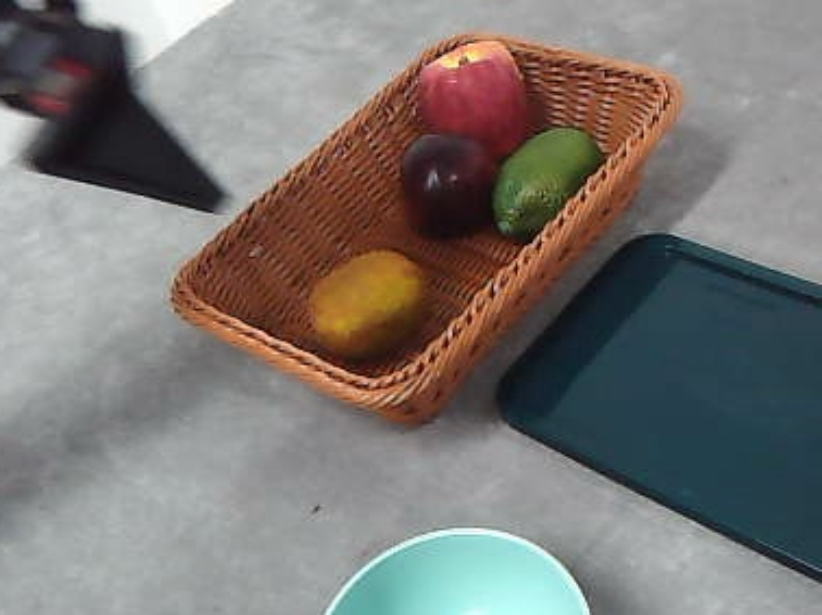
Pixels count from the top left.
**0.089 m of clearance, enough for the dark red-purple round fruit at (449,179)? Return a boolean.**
True

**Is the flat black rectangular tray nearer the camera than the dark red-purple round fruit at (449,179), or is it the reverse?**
The flat black rectangular tray.

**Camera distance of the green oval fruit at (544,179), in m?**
0.562 m.

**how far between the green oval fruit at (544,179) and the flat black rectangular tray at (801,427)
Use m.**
0.203 m.

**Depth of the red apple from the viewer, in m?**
0.603 m.

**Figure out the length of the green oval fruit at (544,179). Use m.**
0.073 m.

